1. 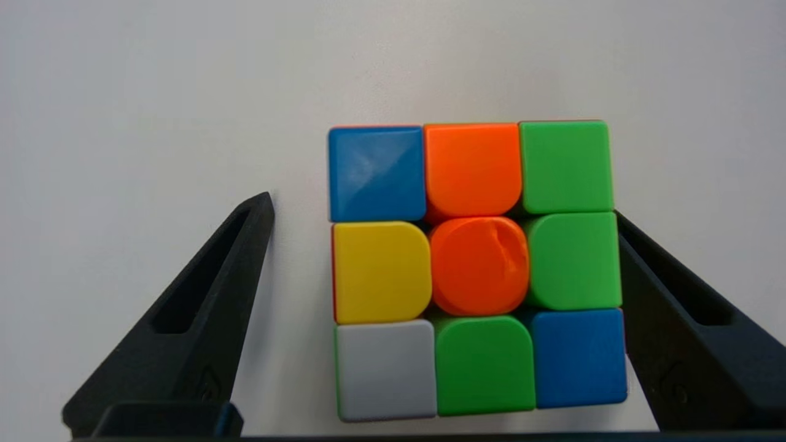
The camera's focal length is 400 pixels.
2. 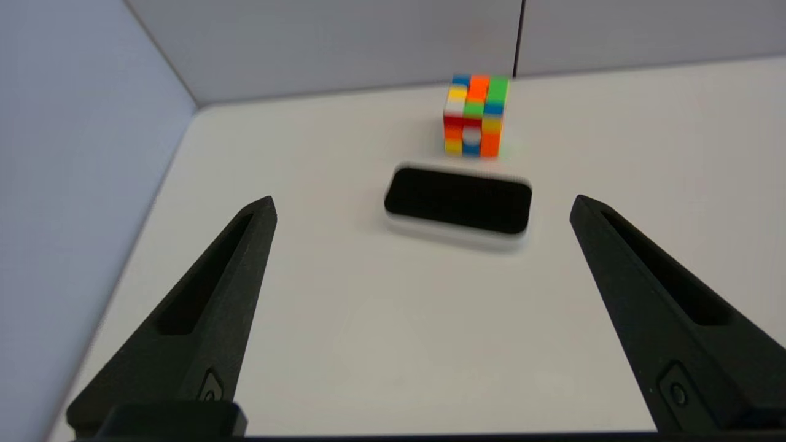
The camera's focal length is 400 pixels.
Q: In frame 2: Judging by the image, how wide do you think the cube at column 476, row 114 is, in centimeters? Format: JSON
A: {"result_cm": 5.5}
